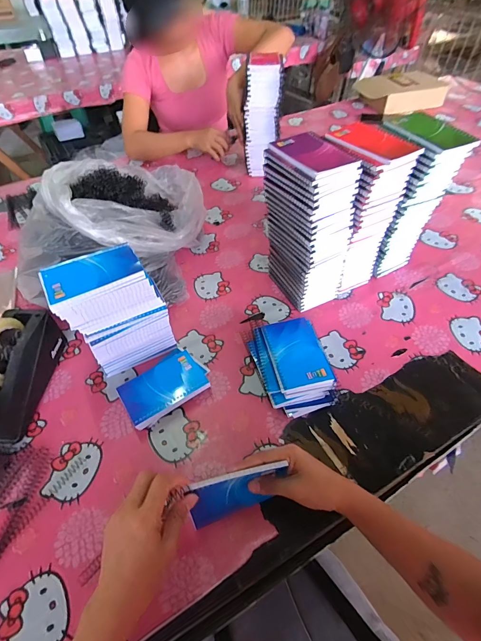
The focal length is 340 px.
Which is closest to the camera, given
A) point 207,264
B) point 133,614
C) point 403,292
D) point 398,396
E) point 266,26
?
point 133,614

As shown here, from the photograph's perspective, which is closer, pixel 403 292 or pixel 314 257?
pixel 314 257

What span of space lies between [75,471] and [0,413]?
141mm

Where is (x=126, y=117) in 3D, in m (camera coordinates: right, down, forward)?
(-0.377, -0.671, 1.128)

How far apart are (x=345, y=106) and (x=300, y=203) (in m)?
1.27

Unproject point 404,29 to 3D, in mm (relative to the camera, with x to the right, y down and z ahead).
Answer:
(847, -1508, 1764)

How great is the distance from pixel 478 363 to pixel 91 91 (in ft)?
7.22

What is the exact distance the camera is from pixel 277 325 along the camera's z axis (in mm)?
605

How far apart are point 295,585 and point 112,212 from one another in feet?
2.32

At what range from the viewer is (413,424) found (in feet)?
1.77

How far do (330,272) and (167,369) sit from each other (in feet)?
1.14

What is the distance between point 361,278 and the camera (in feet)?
2.42

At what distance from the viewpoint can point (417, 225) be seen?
684mm

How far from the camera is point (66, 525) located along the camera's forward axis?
1.516ft

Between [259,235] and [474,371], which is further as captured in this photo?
[259,235]

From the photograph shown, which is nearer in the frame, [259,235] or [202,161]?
[259,235]

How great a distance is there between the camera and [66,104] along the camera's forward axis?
1832 millimetres

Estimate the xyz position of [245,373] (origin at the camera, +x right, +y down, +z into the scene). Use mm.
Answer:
(10, 95, 609)

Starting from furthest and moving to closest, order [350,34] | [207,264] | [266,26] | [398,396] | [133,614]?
[350,34] > [266,26] > [207,264] > [398,396] > [133,614]

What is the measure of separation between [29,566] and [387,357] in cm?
62.2

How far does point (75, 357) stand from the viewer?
647 millimetres

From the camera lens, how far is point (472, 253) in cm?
82.2

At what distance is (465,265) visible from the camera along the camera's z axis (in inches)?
31.40
